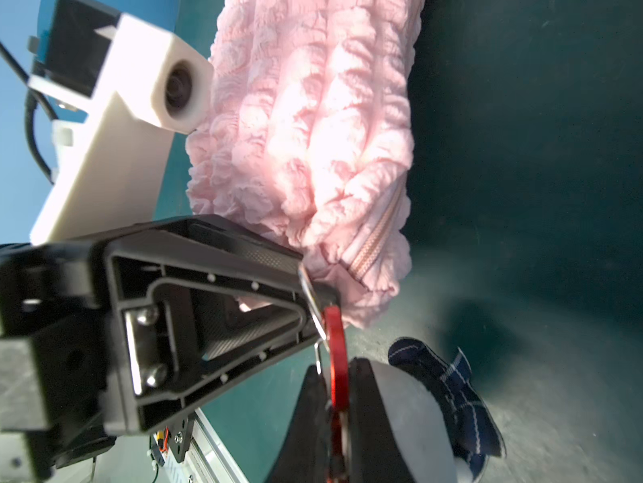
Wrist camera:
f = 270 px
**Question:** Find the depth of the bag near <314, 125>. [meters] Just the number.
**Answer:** 0.130

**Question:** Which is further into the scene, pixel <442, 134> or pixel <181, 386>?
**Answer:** pixel <442, 134>

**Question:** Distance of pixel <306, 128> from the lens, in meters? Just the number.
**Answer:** 0.129

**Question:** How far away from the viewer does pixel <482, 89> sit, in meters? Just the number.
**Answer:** 0.177

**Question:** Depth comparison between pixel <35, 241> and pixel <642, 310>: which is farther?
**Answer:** pixel <642, 310>

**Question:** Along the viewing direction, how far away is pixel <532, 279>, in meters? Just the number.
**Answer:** 0.154

